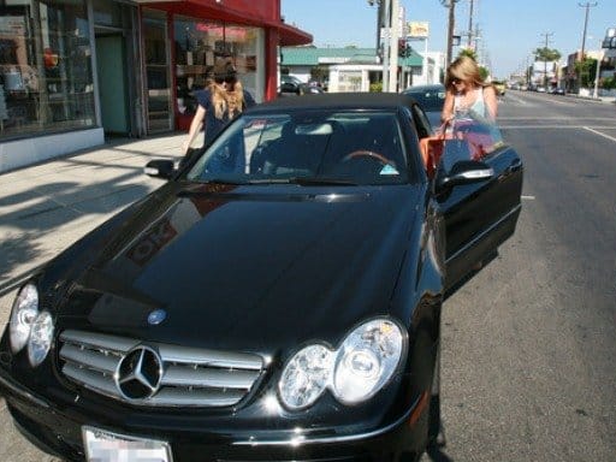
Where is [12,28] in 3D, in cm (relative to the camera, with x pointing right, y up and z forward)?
(-459, 315, 959)

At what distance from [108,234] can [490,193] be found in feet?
9.21

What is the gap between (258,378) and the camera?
2028 mm

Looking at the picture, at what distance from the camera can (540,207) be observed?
25.8ft

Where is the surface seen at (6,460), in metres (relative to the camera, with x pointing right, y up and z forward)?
(-1.35, -1.03, 2.76)

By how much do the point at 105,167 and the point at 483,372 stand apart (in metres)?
7.40

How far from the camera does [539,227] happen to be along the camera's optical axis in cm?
680

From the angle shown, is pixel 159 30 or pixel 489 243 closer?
pixel 489 243

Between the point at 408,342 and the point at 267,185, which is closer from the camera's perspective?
the point at 408,342

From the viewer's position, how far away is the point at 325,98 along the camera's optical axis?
14.5 ft

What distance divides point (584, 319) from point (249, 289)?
2.84 metres

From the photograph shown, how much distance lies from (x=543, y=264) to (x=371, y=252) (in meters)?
3.43

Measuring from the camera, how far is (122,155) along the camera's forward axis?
35.2 ft

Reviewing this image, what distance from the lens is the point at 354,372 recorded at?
2055 millimetres

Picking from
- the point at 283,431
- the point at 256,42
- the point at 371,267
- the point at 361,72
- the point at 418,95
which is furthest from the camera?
the point at 361,72

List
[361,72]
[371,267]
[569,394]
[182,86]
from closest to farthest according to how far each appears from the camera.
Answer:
[371,267] → [569,394] → [182,86] → [361,72]

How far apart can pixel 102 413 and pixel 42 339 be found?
0.48 metres

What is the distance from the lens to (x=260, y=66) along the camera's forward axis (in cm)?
1952

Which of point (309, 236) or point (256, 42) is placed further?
point (256, 42)

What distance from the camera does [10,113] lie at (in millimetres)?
9347

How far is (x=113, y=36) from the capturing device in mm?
13061

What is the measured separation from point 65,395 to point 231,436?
2.21 feet

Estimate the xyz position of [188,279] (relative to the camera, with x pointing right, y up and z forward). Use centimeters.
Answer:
(-47, -19, 245)
